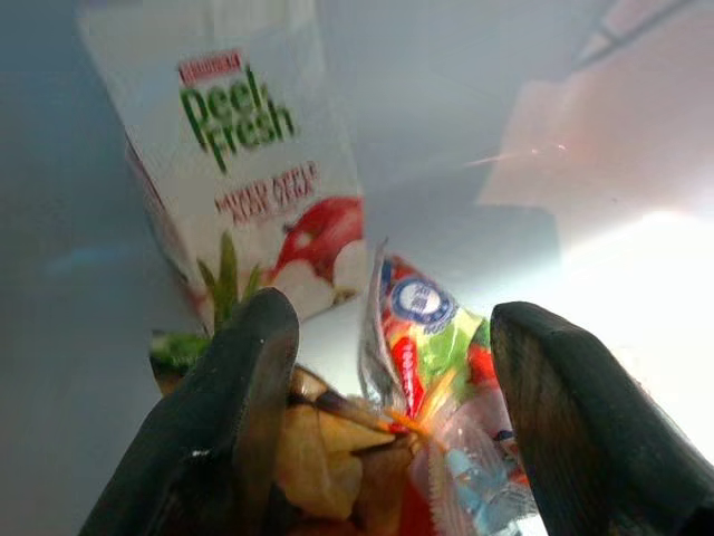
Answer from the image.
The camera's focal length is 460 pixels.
(1) Can you estimate how far the spot at [194, 38] is from the spot at [452, 151] in inches? No need to be exact.
Solution: 7 inches
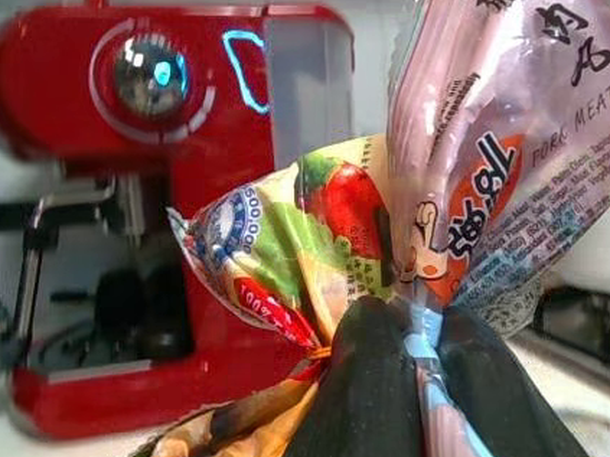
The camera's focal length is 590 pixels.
(2) Can you estimate how far the spot at [516, 61] is from the spot at [398, 349] in inches? No need to be exact.
Solution: 2 inches
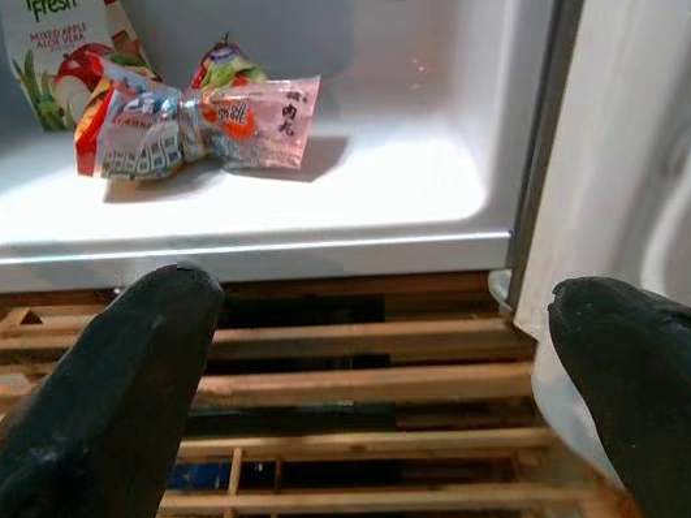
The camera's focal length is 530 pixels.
(3) Can you estimate how far the spot at [217, 38] is from the spot at [400, 194] in inches? No need to be exact.
Solution: 8 inches
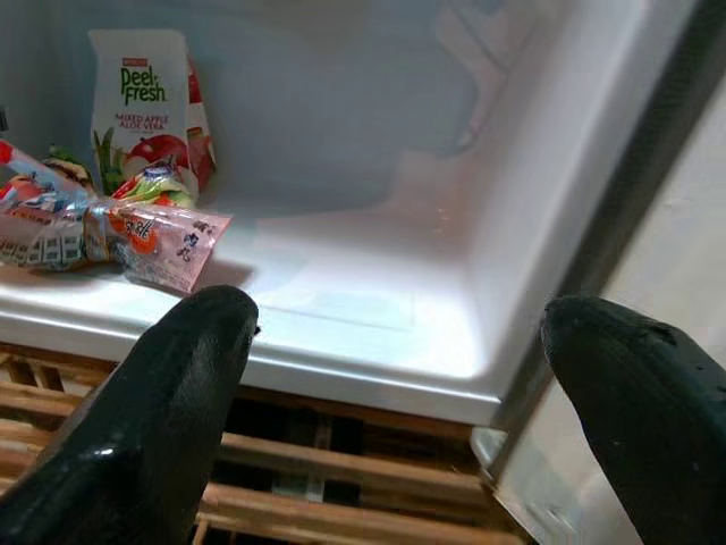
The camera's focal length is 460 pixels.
(4) Can you estimate how far the spot at [126, 99] is from the spot at [709, 117] in inches? No need to be exact.
Solution: 13 inches
